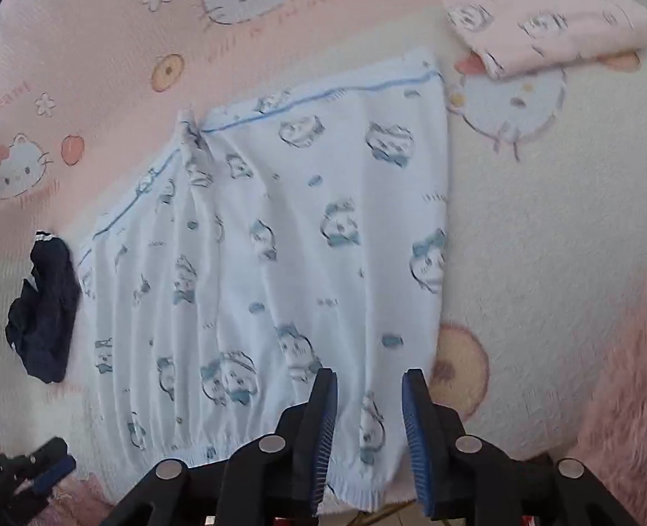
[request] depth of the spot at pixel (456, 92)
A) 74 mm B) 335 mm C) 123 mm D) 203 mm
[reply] D)
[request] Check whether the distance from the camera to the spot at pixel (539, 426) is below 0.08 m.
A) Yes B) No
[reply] B)
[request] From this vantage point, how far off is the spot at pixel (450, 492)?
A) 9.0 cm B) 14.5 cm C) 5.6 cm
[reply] C)
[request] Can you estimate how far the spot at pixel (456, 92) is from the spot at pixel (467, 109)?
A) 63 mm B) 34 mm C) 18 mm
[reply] C)
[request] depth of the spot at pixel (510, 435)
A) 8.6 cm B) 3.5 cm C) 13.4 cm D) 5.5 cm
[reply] C)
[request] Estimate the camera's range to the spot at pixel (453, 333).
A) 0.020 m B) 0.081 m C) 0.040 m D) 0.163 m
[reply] D)
